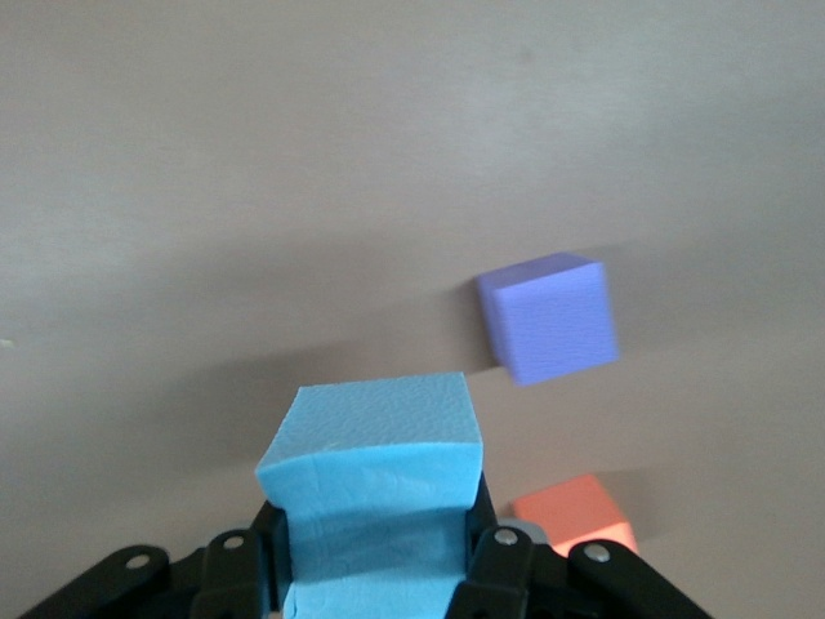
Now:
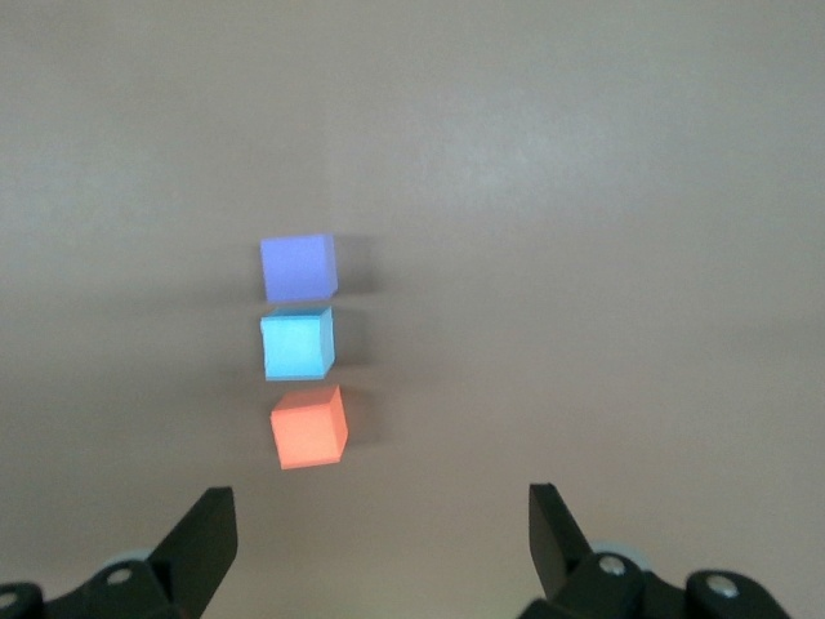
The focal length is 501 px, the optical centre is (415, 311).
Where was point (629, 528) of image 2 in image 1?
out of view
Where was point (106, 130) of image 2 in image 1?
[169, 165]
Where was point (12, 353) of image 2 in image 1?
[81, 540]
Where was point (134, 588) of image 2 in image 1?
on the gripper
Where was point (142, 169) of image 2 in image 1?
[240, 217]
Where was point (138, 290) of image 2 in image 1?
[263, 407]
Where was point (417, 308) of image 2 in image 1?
[692, 346]
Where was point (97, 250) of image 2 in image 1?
[187, 360]
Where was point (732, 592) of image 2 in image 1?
on the gripper
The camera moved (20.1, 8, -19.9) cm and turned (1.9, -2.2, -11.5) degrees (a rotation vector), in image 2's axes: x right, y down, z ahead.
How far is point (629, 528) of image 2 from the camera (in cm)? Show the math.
Same point in image 1: out of view, so can't triangulate
Depth ≈ 59.9 cm
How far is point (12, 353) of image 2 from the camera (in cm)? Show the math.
Same point in image 1: (81, 540)
Lens distortion: small
Corrected for the turn = (81, 540) rotated by (-1.9, 2.2, 11.5) degrees = (64, 485)
Shift in y = 485 - 353 = 132 px
Pixels from centre = 485 - 311 = 174 px
Depth = (focal length × move down - pixels from centre × move ahead) / shift = (501 × 8 - 174 × (-19.9)) / 132 = (4008 - (-3462.6)) / 132 = 7470.6 / 132 = 56.6 cm
